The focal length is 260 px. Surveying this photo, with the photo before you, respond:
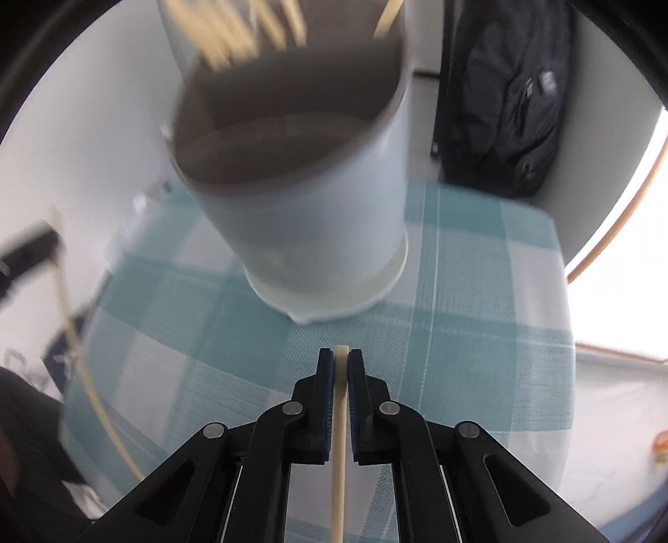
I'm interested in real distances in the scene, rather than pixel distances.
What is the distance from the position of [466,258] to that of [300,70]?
0.163 meters

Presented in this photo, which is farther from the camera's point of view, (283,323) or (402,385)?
(283,323)

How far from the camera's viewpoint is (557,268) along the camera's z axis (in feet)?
0.529

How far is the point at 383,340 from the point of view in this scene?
154mm

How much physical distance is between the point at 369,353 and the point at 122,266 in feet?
0.908

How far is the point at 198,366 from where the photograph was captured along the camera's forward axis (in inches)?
6.11

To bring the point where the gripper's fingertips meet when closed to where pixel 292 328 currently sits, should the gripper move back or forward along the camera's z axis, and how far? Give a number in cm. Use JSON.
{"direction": "forward", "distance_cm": 3.4}

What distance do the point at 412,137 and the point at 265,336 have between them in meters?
1.151

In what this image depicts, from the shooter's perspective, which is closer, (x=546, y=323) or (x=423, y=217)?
(x=546, y=323)

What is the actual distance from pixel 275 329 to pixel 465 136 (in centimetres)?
36.2

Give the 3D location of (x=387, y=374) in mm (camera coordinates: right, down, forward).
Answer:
(27, 49, 143)

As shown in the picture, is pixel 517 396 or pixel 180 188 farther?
pixel 180 188

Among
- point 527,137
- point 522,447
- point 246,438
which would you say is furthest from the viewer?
point 527,137

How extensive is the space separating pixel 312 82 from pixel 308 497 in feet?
0.692

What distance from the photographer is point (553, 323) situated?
0.140 meters

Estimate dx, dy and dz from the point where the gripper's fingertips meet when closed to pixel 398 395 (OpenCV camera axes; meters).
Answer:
(0.031, 0.023, 0.007)

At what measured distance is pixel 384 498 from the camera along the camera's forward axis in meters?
0.107

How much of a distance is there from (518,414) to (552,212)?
0.319m

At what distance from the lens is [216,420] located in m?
0.136

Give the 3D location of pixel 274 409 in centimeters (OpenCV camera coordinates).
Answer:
(-2.2, 3.9, 7.6)

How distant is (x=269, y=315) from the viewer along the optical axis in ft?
0.558

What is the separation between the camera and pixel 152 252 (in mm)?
215

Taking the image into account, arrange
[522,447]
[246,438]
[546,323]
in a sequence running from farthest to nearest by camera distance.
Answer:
[546,323] → [522,447] → [246,438]

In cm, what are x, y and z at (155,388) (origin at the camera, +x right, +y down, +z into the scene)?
(-14.0, 7.4, 14.7)

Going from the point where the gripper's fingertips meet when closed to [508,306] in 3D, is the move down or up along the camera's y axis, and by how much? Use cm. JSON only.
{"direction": "up", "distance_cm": 2.6}

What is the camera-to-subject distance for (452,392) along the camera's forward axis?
5.23 inches

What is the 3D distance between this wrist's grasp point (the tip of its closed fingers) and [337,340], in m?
0.029
